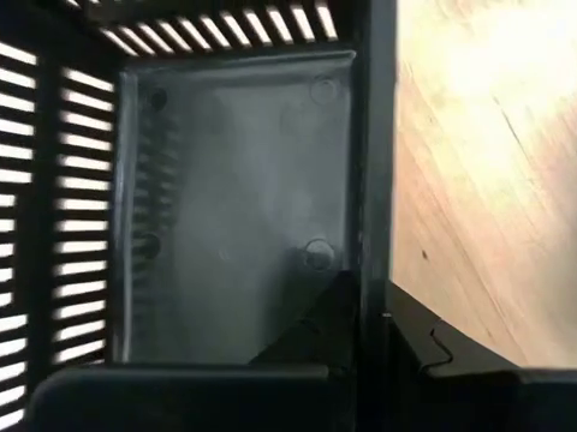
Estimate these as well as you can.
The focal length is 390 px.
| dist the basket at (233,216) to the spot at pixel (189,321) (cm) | 4.2 |
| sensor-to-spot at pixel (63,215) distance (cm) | 14.1 |
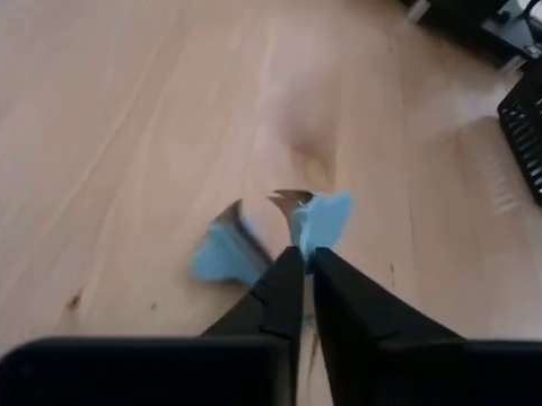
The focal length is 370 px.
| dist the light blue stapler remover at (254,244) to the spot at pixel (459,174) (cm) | 15.3 |
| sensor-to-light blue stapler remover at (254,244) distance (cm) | 14.9 |
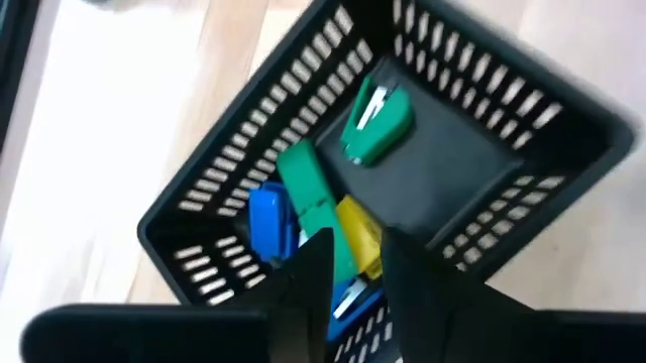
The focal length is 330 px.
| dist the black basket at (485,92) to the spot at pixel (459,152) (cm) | 3.6 |
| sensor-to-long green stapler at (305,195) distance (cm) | 15.5 |
